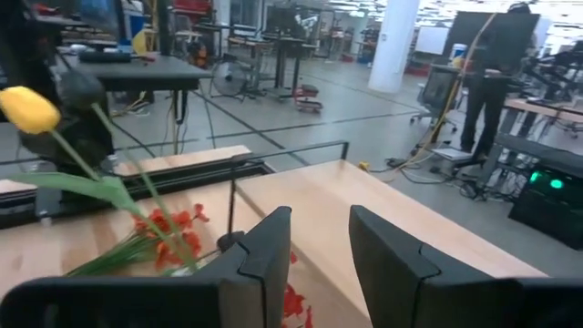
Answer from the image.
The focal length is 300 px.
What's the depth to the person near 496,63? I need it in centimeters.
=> 255.2 cm
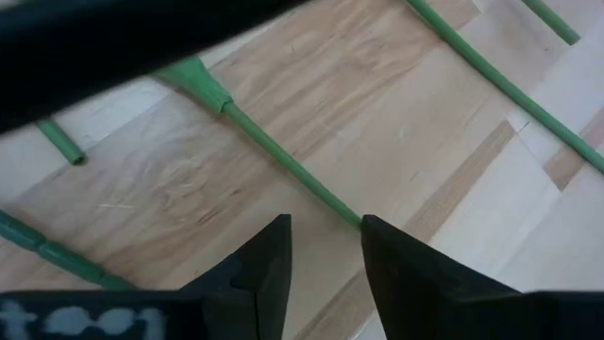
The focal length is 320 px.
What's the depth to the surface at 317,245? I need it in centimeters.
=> 11.3 cm
